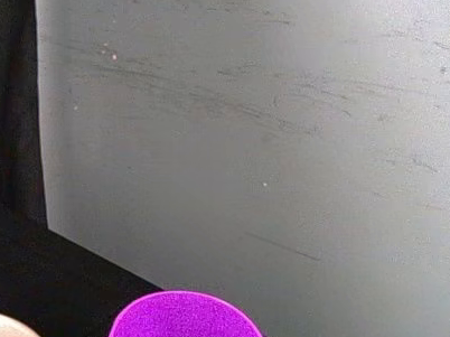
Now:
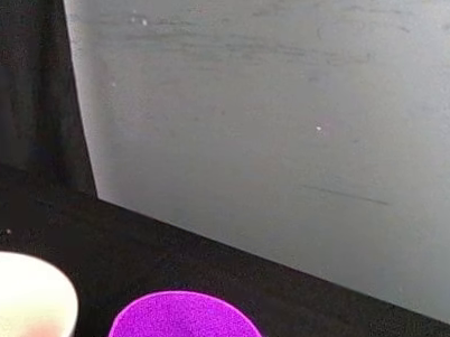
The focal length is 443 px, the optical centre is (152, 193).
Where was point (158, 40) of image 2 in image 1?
[125, 76]
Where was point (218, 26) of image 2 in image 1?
[185, 75]
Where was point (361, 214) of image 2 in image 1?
[292, 265]
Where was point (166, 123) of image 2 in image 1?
[123, 155]
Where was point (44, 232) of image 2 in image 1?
[4, 267]
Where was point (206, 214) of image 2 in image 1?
[151, 245]
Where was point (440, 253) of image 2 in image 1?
[355, 308]
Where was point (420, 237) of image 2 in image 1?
[340, 292]
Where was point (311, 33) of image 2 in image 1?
[268, 99]
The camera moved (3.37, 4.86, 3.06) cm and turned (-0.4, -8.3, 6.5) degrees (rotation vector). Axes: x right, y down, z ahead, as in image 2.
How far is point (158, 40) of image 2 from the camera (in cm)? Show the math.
In image 1: (125, 76)
Lens distortion: small
With the camera's turn undone = (125, 76) rotated by (0.4, 8.3, -6.5) degrees = (176, 73)
Shift in y = 73 − 40 = 33 px
Pixels from centre = 73 − 193 = -120 px
Depth = (focal length × move down − pixels from centre × move ahead) ÷ shift = (443 × 4.86 − (-120) × 3.06) ÷ 33 = (2152.98 − (-367.2)) ÷ 33 = 2520.18 ÷ 33 = 76.4 cm
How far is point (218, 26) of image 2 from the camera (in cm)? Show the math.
In image 1: (185, 75)
Lens distortion: small
With the camera's turn undone = (185, 75) rotated by (0.4, 8.3, -6.5) degrees = (236, 63)
Shift in y = 63 − 26 = 37 px
Pixels from centre = 63 − 193 = -130 px
Depth = (focal length × move down − pixels from centre × move ahead) ÷ shift = (443 × 4.86 − (-130) × 3.06) ÷ 37 = (2152.98 − (-397.8)) ÷ 37 = 2550.78 ÷ 37 = 68.9 cm
